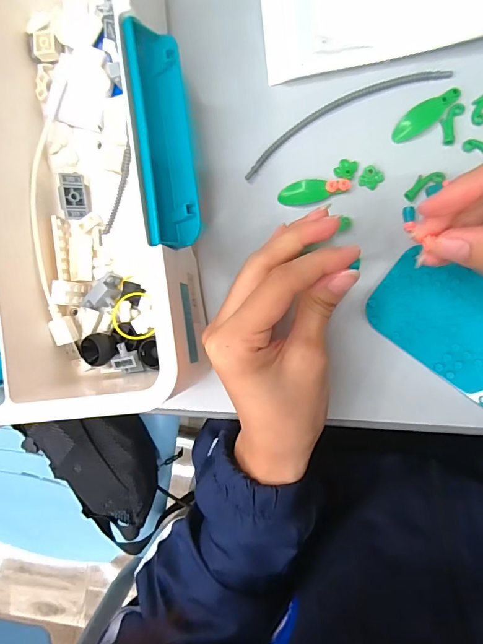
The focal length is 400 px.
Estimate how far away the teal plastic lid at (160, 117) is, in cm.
22.5
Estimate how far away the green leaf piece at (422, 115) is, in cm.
25.4
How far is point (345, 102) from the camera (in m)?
0.263
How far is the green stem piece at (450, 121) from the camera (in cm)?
25.1
